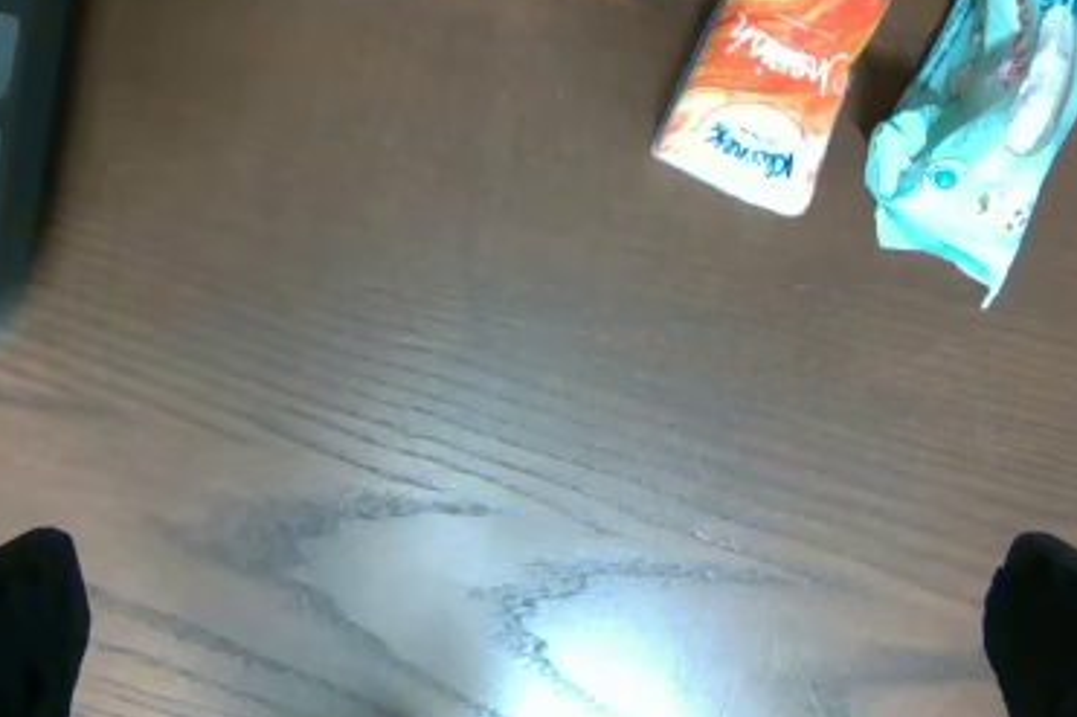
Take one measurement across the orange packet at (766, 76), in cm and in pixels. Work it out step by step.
Actual size ≈ 4.7 cm
Opposite edges: (698, 49), (841, 106)
Apparent size = sqrt((841 - 698)^2 + (106 - 49)^2) = 154 px
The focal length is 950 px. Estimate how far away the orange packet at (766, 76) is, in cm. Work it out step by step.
Depth = focal length * actual size / apparent size = 950 * 4.7 / 154 = 29.0 cm
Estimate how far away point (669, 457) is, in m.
0.33
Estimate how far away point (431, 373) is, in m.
0.33
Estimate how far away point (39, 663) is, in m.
0.09
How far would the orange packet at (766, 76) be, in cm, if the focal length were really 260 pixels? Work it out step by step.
Depth = focal length * actual size / apparent size = 260 * 4.7 / 154 = 7.9 cm
